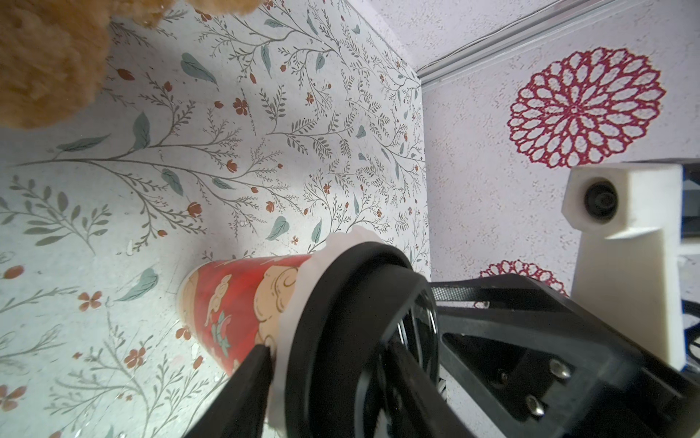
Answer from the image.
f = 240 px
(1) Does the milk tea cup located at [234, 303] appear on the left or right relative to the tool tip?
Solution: The milk tea cup located at [234, 303]? left.
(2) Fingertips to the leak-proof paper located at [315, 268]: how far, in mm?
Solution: That's about 32 millimeters.
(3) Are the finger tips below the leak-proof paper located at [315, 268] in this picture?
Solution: Yes.
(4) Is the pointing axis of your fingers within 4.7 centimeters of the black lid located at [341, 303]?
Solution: yes
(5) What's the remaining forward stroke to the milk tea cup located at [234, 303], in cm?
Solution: 3.0 centimeters more.
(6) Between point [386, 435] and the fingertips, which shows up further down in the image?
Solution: In the image, point [386, 435] appears further down.
